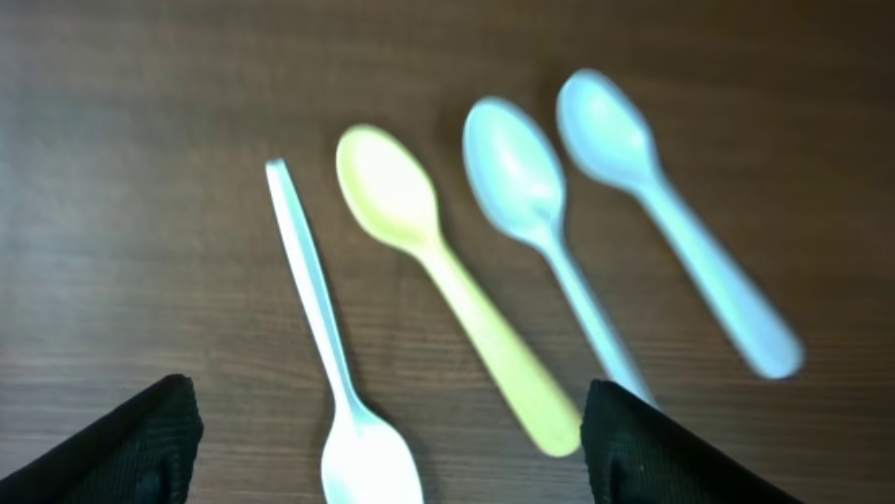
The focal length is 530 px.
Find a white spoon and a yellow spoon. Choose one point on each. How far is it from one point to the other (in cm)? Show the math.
White spoon: pixel (606, 132), depth ~ 22.7 cm
Yellow spoon: pixel (385, 184), depth ~ 21.7 cm
Gap across the image ~ 9.8 cm
Depth gap = 22.7 - 21.7 = 1.0 cm
Straight-line distance = sqrt(gap across the image**2 + depth gap**2) = sqrt(9.8**2 + 1.0**2) = 9.9 cm
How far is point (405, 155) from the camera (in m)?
0.218
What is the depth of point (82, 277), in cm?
21.3
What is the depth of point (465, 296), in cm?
21.7
